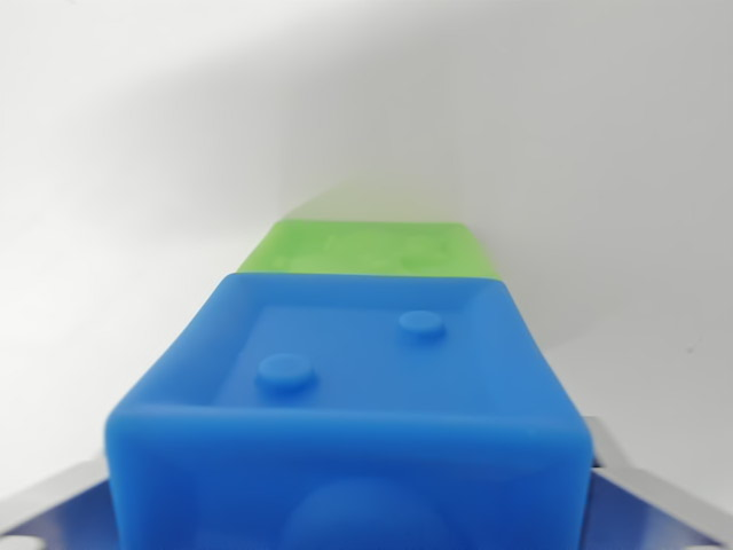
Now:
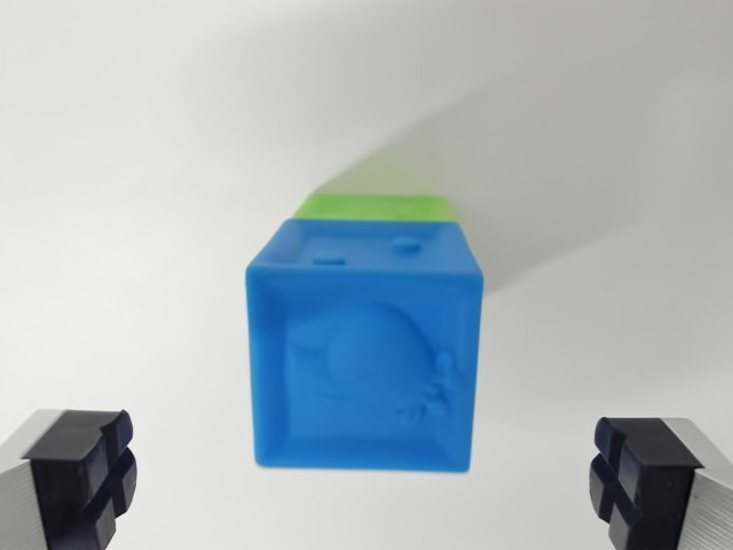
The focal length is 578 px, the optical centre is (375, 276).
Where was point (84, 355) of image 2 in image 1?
out of view
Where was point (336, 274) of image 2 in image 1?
[293, 421]
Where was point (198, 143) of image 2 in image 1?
[117, 152]
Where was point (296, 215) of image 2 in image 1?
[246, 265]
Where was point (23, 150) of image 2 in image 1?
out of view
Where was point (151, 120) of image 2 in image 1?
[49, 120]
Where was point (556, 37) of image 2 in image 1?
out of view
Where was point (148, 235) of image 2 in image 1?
[52, 279]
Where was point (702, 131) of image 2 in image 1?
out of view
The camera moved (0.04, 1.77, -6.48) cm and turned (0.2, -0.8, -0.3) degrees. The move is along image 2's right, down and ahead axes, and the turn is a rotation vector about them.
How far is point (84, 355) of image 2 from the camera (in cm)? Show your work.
Same point in image 1: out of view, so can't triangulate
Depth ≈ 25.3 cm
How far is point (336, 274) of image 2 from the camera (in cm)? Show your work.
Same point in image 1: (293, 421)
Lens distortion: small
Without the rotation = (293, 421) rotated by (-0.2, 0.8, 0.3) degrees = (300, 422)
Shift in y = 422 - 274 = 148 px
Pixels from centre = 422 - 276 = 146 px
Depth = (focal length × move down - pixels from centre × move ahead) / shift = (578 × 1.77 - 146 × (-6.48)) / 148 = (1023.06 - (-946.08)) / 148 = 1969.14 / 148 = 13.3 cm
